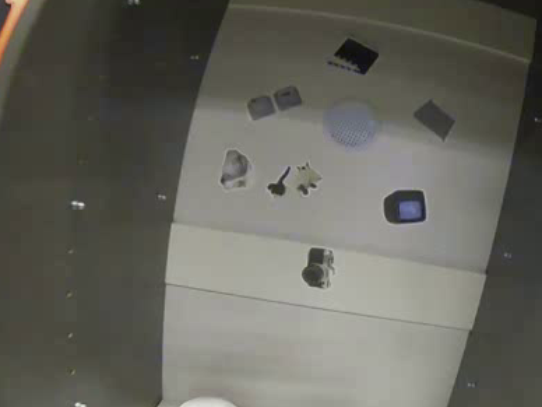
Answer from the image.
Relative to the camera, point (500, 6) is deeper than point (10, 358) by 0.248 metres.
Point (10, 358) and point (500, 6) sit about 0.602 metres from each other.
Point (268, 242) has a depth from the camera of 0.476 metres.
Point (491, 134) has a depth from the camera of 0.458 metres.
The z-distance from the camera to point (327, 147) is 0.477 metres.
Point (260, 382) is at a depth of 0.473 metres.
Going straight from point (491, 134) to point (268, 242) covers 0.274 metres.
